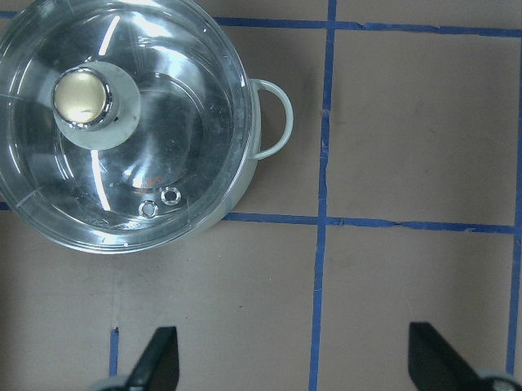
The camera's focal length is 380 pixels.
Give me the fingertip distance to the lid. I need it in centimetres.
22.2 cm.
